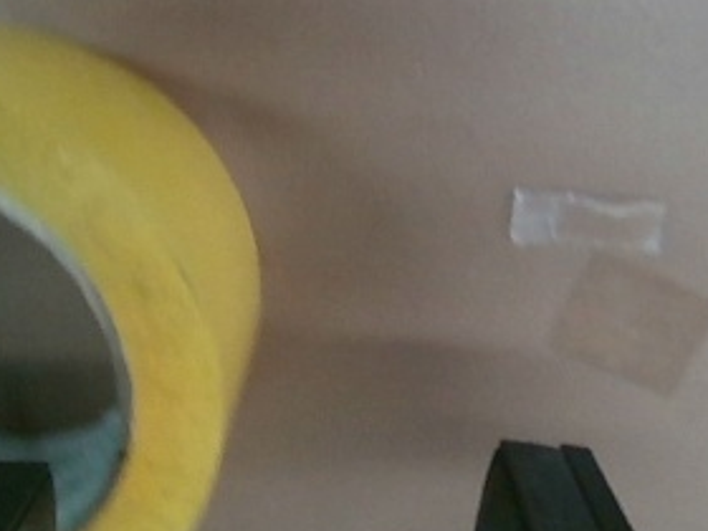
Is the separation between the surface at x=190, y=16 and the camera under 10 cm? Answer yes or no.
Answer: No
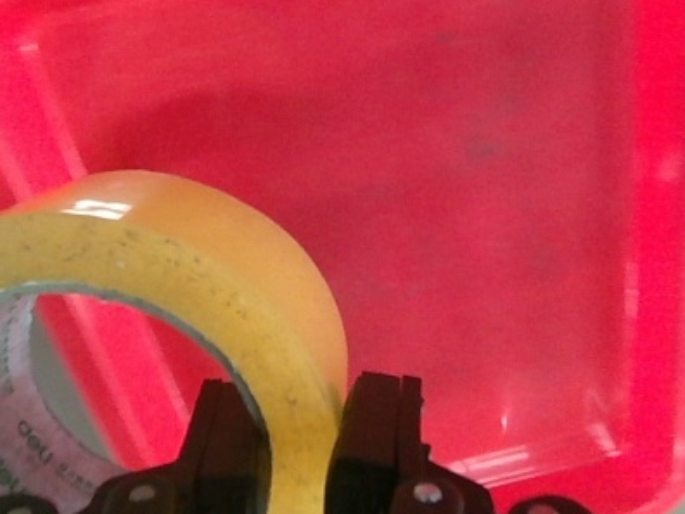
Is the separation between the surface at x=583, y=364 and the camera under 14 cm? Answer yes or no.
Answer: No
